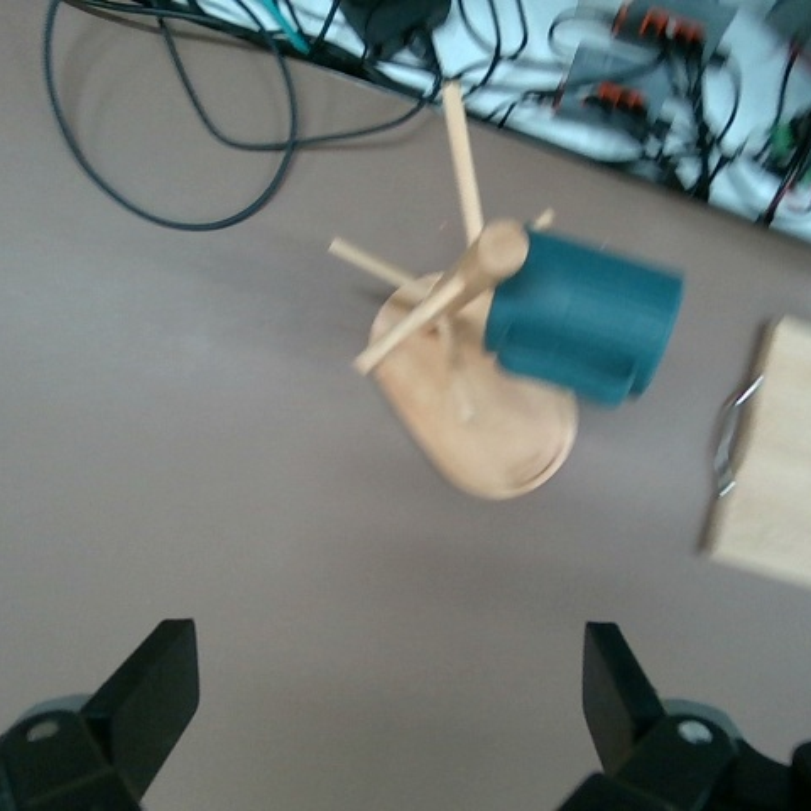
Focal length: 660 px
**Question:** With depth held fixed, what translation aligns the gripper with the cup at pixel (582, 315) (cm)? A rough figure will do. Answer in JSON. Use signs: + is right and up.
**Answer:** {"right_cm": 9, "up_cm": 10}

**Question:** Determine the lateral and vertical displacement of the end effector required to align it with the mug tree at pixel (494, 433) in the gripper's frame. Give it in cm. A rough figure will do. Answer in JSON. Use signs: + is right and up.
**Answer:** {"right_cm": 7, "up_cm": 1}

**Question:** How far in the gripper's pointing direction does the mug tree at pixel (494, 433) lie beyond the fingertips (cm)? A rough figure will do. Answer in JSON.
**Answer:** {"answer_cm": 44}

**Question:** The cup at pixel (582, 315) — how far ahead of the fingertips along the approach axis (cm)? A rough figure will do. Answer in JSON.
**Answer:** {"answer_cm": 20}

